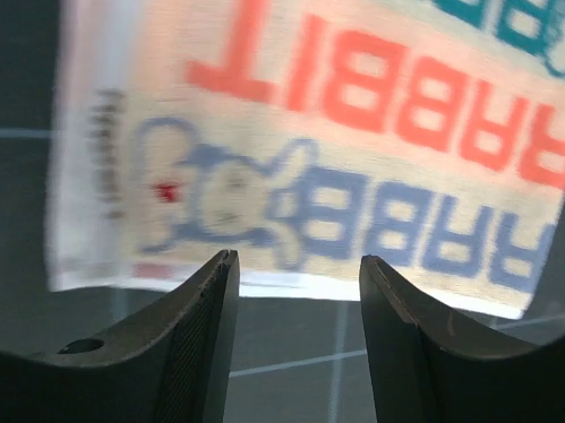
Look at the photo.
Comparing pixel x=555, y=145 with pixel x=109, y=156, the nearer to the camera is pixel x=109, y=156.
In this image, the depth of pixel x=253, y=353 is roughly 21 cm.
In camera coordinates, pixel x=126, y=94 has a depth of 17 cm.
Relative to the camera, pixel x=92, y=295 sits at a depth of 18 cm.
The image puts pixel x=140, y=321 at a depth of 9 cm.
